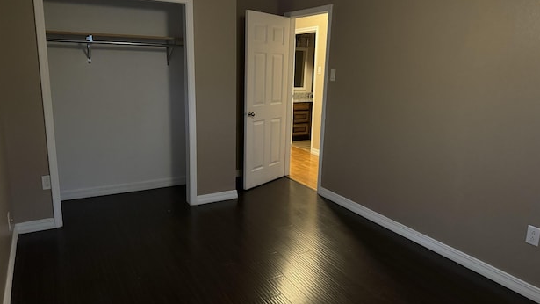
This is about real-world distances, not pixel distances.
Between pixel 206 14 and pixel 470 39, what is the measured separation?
91.1 inches

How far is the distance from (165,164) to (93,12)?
178cm

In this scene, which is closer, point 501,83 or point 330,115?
point 501,83

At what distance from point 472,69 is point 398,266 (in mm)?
1527

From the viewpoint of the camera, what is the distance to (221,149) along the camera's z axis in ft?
13.3

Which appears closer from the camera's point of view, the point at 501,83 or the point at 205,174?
the point at 501,83

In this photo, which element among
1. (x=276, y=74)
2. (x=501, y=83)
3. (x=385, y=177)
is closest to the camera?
(x=501, y=83)

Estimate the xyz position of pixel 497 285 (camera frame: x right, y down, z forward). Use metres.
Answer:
(1.58, 0.93, 2.64)

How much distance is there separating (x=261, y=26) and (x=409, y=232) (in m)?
2.61

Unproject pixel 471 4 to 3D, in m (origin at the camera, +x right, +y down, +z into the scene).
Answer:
(1.42, -1.03, 2.66)

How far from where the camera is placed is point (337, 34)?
392 cm

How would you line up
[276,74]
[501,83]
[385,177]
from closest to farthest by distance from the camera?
[501,83] → [385,177] → [276,74]

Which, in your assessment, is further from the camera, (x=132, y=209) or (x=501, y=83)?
(x=132, y=209)

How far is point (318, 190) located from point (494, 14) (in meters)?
2.52

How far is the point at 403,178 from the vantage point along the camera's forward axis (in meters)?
3.34

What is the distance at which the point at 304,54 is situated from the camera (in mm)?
7538

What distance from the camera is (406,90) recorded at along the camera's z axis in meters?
3.23

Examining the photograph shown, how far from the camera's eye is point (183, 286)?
2.52 metres

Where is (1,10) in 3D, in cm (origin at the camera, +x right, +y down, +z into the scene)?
(-202, -106, 282)

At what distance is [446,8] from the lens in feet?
9.28

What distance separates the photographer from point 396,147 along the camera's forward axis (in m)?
3.38

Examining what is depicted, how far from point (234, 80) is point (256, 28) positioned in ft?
2.17

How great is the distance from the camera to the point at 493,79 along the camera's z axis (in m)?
2.58
